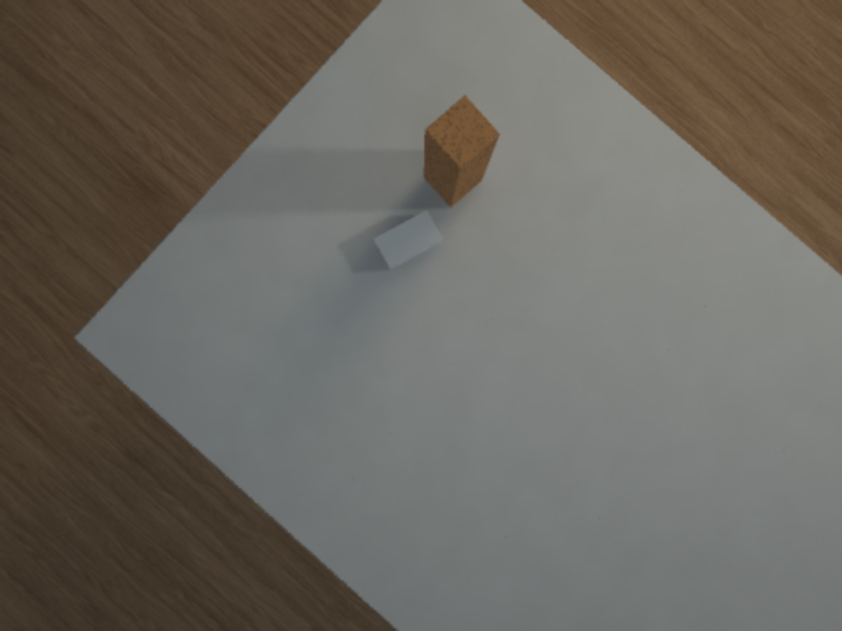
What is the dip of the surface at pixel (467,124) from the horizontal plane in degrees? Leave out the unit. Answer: 0
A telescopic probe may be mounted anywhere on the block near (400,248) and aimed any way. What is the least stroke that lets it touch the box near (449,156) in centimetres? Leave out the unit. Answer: 3.3
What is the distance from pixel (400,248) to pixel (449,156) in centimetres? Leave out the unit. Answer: 19.8
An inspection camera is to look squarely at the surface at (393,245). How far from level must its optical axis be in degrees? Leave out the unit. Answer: 90
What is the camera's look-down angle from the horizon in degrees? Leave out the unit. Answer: 87
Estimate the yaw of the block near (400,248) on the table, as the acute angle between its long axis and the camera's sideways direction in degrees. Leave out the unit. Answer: 29
